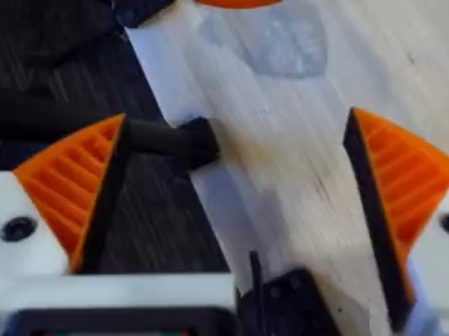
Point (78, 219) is 33 cm above the table.
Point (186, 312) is 35 cm above the table.
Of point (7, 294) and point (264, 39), point (7, 294) is higher.
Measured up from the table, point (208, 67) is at 0 cm.
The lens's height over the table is 43 cm.
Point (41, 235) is 35 cm above the table.
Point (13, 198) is 34 cm above the table.
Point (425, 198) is 31 cm above the table.
